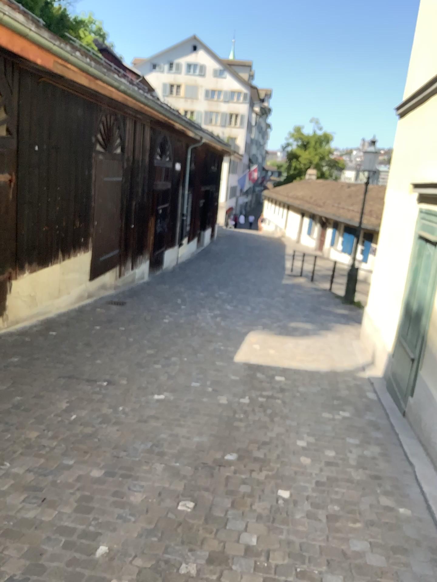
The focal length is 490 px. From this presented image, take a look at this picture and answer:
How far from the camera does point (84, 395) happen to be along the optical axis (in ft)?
14.3

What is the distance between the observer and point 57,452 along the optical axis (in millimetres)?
3248

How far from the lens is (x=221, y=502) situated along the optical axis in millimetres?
2799

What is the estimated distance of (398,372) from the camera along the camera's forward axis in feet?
15.8

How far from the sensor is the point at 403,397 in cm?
454

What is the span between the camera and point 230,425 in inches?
158

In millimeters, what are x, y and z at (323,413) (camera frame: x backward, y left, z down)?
(-4410, -933, 1121)

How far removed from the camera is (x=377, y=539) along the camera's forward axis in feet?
8.45

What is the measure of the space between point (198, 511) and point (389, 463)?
5.13ft

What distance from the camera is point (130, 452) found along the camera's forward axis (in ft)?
10.9

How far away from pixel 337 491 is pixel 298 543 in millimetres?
672

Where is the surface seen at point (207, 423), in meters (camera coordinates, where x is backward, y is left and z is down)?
(-4.02, 0.10, 1.10)

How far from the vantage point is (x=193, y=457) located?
3359 mm

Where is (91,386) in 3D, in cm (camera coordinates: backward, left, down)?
(-461, 121, 92)

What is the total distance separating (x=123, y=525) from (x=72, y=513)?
0.28 meters
